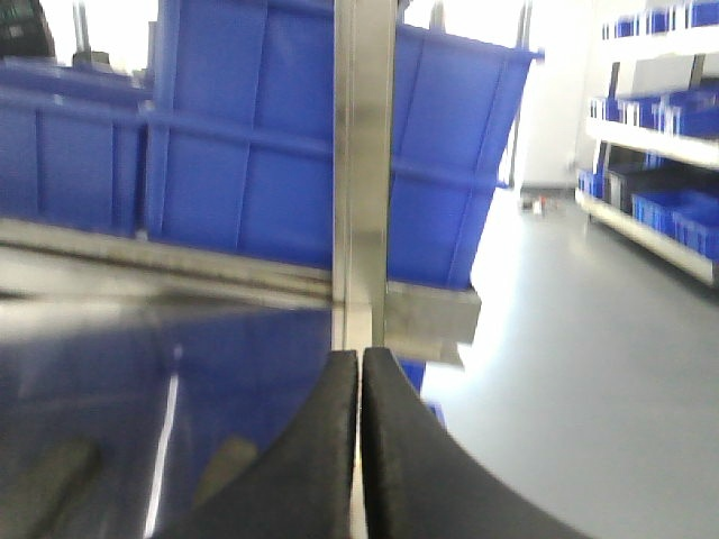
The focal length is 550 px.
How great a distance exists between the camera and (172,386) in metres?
0.476

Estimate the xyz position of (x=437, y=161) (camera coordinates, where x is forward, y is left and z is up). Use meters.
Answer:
(0.711, -0.098, 0.118)

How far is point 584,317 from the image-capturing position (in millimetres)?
2765

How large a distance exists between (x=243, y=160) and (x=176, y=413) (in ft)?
1.185

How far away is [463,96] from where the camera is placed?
0.686 metres

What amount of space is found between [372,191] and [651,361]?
85.50 inches

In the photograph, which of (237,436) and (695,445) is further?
(695,445)

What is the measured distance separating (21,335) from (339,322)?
321mm

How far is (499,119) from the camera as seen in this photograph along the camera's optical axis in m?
0.700

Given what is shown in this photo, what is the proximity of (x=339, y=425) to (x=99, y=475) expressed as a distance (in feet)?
1.151

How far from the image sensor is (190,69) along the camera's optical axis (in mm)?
674

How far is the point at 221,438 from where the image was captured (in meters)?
0.412

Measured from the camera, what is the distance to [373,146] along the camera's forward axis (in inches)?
23.98

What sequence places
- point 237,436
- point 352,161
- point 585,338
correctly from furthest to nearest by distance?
point 585,338, point 352,161, point 237,436

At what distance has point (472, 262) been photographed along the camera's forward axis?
759mm

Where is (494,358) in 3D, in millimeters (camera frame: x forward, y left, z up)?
(2323, -556, -439)

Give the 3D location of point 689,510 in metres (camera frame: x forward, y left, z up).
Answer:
(1.540, -0.897, -0.704)

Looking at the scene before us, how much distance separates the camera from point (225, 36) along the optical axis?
663 millimetres

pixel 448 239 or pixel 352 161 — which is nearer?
pixel 352 161

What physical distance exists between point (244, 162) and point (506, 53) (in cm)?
34.3

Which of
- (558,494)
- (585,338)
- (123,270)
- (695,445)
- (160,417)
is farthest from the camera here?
(585,338)
